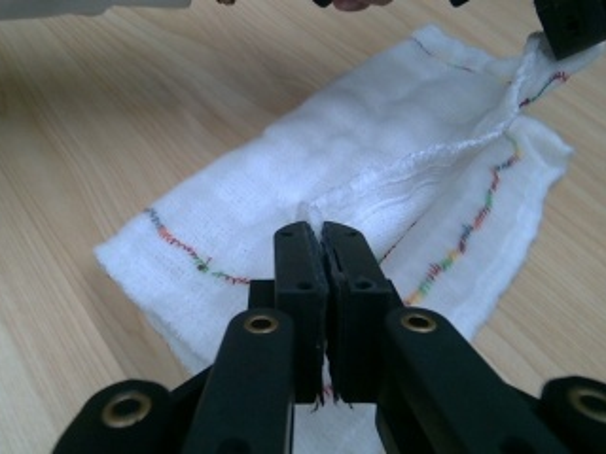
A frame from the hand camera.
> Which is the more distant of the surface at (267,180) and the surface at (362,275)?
The surface at (267,180).
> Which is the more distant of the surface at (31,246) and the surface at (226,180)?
The surface at (226,180).
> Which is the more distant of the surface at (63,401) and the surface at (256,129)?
The surface at (256,129).
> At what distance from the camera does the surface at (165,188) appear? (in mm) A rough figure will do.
198 mm.
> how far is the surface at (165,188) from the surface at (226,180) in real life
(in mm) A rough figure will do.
30 mm.
